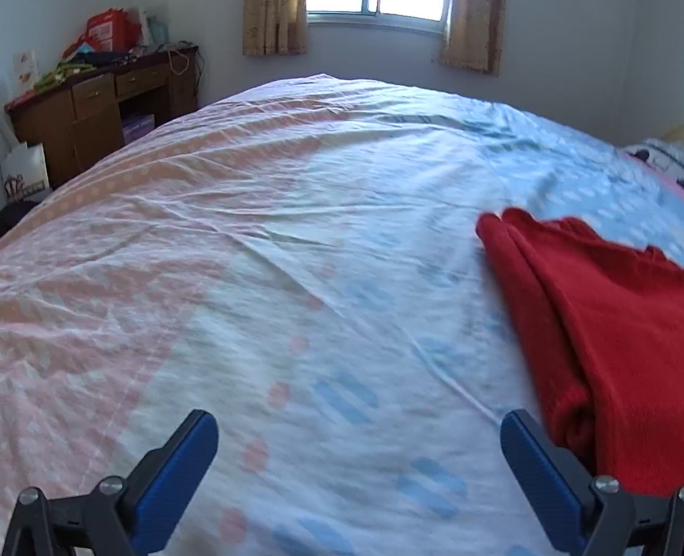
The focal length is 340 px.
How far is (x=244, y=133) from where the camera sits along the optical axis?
0.42 meters

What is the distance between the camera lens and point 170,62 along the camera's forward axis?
5.062 ft

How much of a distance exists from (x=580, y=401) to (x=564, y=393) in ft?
0.04

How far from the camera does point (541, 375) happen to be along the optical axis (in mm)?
146

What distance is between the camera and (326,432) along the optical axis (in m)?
0.13

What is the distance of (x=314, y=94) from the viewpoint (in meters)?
0.75

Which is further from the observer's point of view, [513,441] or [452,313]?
[452,313]

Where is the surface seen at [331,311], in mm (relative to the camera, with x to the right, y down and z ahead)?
(-6, 19, 191)

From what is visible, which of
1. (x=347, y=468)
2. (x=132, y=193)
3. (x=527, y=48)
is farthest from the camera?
(x=527, y=48)

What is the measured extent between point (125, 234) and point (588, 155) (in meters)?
0.95

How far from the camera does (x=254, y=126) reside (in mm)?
440

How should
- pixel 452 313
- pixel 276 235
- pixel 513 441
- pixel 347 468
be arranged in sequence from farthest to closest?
pixel 276 235
pixel 452 313
pixel 347 468
pixel 513 441

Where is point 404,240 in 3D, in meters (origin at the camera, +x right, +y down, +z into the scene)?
(0.047, -0.029, 0.257)

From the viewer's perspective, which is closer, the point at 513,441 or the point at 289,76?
the point at 513,441

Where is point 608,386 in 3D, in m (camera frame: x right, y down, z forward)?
(0.125, 0.047, 0.118)

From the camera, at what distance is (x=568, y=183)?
436mm

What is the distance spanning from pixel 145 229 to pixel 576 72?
237.7 centimetres

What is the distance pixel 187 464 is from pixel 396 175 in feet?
1.13

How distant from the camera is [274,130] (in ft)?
1.49

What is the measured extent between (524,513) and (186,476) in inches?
5.15

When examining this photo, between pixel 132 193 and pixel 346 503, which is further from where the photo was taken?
pixel 132 193

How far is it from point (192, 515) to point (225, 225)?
0.21 metres

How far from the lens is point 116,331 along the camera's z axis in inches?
6.39
